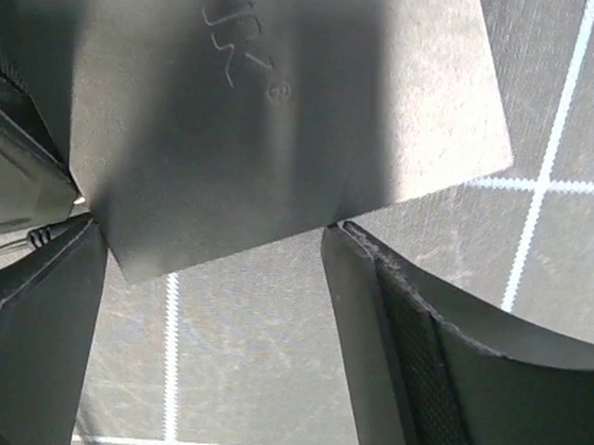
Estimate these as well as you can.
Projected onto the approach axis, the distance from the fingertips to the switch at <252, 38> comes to 0.7 in.
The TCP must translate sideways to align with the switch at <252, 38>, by 0.3 in to the right.
